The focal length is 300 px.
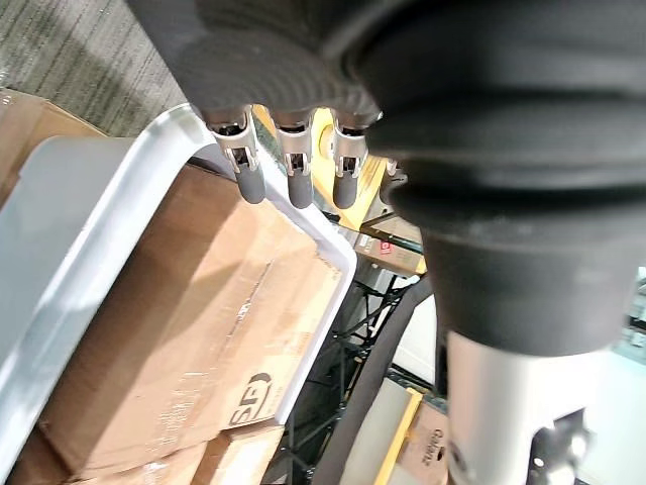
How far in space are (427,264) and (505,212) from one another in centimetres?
1.9

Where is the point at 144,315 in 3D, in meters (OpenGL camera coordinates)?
(-0.149, -0.049, -0.244)

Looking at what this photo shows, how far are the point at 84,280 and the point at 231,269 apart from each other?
0.346 feet

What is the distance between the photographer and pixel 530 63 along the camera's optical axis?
0.039m

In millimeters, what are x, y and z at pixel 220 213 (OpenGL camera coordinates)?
(-94, 34, -257)

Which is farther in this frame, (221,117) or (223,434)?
(223,434)

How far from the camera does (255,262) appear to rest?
0.306 m

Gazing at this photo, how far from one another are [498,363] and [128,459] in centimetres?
32.1

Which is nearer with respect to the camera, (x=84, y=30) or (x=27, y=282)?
(x=27, y=282)

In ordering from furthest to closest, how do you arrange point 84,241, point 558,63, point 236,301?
point 236,301, point 84,241, point 558,63

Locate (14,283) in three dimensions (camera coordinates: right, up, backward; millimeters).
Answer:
(-260, -24, -249)

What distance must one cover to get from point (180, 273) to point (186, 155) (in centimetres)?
9.3

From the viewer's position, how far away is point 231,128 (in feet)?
0.396

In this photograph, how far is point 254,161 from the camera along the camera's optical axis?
15.1cm

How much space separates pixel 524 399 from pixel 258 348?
35.2cm

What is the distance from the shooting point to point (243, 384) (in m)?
0.370

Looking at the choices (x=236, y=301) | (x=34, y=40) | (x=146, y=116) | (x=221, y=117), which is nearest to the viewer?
(x=221, y=117)

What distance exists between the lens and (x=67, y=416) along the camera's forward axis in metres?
0.232

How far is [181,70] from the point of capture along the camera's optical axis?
7.6 centimetres

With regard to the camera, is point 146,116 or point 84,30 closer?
point 84,30

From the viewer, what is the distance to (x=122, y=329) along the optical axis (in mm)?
243

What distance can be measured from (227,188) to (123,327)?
0.455ft

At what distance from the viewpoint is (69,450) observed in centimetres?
22.7
